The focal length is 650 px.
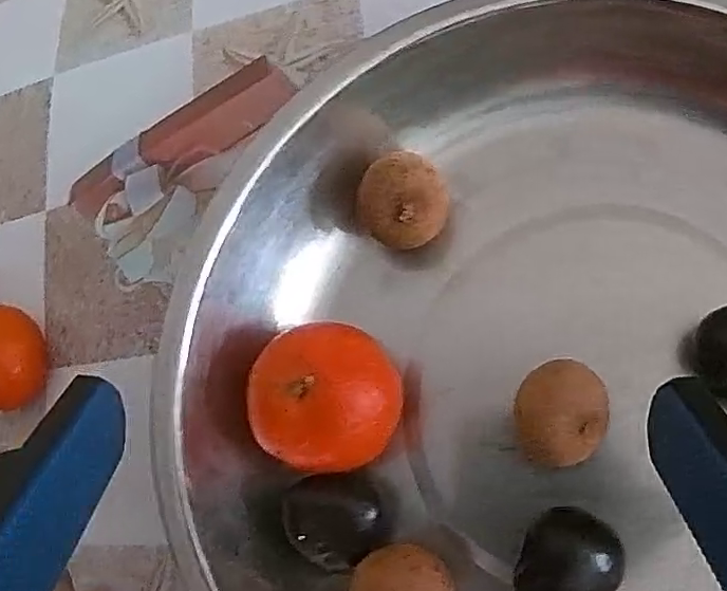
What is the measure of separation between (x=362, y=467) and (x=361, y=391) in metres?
0.035

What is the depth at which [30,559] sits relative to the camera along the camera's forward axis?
75 mm

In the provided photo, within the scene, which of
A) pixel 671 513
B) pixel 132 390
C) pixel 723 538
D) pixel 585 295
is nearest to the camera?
pixel 723 538

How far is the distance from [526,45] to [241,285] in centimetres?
10.8

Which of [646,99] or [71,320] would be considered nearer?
[646,99]

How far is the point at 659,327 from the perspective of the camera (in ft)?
0.555

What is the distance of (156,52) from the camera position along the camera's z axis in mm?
231

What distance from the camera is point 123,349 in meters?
0.205

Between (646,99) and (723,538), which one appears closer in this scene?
(723,538)

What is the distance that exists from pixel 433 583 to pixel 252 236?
0.103 metres

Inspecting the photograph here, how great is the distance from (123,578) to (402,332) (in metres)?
0.121

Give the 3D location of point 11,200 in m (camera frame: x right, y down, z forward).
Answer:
(-0.142, -0.034, 0.231)

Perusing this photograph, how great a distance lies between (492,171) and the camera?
189mm

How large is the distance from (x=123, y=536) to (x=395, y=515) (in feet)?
0.291

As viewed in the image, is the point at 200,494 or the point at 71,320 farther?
the point at 71,320

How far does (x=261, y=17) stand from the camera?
8.81 inches

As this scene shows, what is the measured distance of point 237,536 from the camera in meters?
0.161

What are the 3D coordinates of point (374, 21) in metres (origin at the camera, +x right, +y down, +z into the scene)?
(0.004, -0.095, 0.212)

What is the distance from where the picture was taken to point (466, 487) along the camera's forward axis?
0.171 meters

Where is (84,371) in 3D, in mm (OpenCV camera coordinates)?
(-95, 28, 206)

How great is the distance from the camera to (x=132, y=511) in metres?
0.190

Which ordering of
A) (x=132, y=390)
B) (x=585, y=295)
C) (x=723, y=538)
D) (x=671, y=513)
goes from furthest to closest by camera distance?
(x=132, y=390) → (x=585, y=295) → (x=671, y=513) → (x=723, y=538)

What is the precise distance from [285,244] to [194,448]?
0.063 meters
